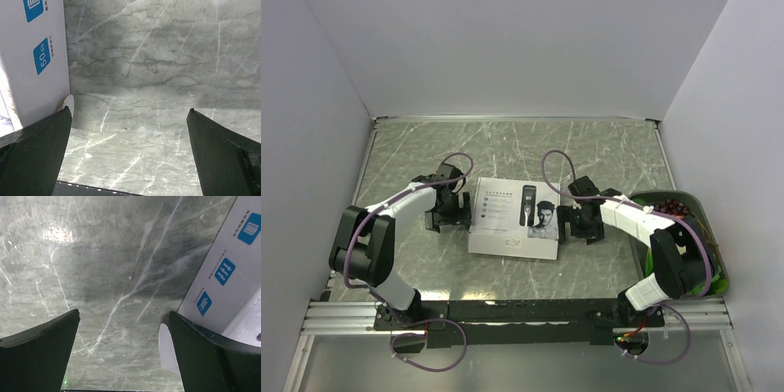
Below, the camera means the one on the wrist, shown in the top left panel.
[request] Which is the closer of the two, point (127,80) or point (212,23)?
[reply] Point (212,23)
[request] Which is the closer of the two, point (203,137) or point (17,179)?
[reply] Point (17,179)
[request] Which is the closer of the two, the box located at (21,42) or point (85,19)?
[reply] The box located at (21,42)
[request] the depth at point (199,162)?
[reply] ~4.9 in
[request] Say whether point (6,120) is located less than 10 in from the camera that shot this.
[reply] Yes
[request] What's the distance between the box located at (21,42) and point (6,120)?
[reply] ~1.6 in
